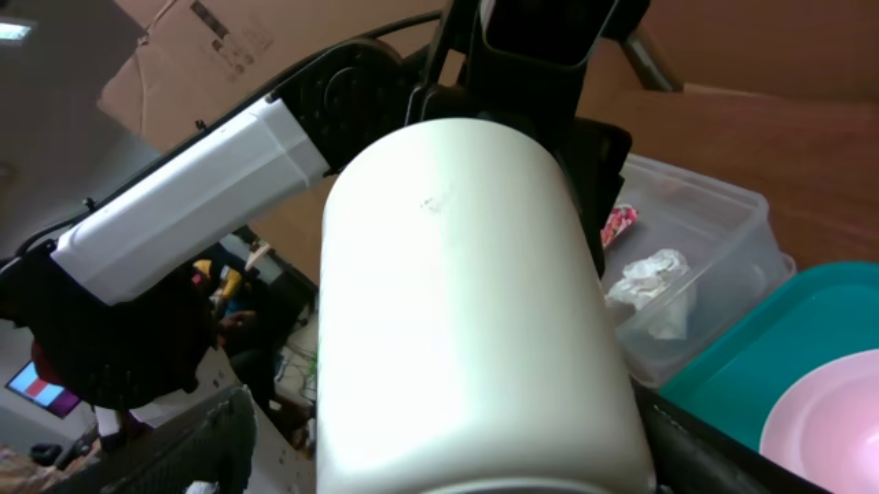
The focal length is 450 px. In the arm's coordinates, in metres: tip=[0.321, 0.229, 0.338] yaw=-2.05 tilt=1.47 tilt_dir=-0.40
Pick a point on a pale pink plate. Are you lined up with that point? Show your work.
Pale pink plate: pixel (819, 439)
Going straight down, the gripper lands at: (434, 408)
Offset right in the image ≈ 0.087 m
Offset up in the image ≈ 0.136 m, ignoring height (the point only appears below the landing spot because of the viewpoint)
Image right, in the arm's axes = (cos(yaw), sin(yaw)) = (cos(-2.05), sin(-2.05)) = (-0.461, -0.887)
Image up, in the arm's axes = (-sin(yaw), cos(yaw)) = (0.887, -0.461)
Move = offset right × image right + offset up × image up = 0.087 × (-0.461, -0.887) + 0.136 × (0.887, -0.461) = (0.081, -0.140) m
New position = tip + move = (0.321, 0.229) + (0.081, -0.140) = (0.402, 0.089) m
Distance to move = √(0.081² + (-0.140)²) = 0.162 m
Lined up (within 0.02 m)? 0.162 ≥ 0.02, so no
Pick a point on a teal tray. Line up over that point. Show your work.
Teal tray: pixel (813, 324)
Going straight down, the gripper lands at: (434, 408)
Offset right in the image ≈ 0.144 m
Offset up in the image ≈ 0.230 m
Image right, in the arm's axes = (cos(yaw), sin(yaw)) = (cos(-2.05), sin(-2.05)) = (-0.461, -0.887)
Image up, in the arm's axes = (-sin(yaw), cos(yaw)) = (0.887, -0.461)
Move = offset right × image right + offset up × image up = 0.144 × (-0.461, -0.887) + 0.230 × (0.887, -0.461) = (0.138, -0.234) m
New position = tip + move = (0.321, 0.229) + (0.138, -0.234) = (0.459, -0.005) m
Distance to move = √(0.138² + (-0.234)²) = 0.272 m
Already lined up (within 0.02 m)? 0.272 ≥ 0.02, so no
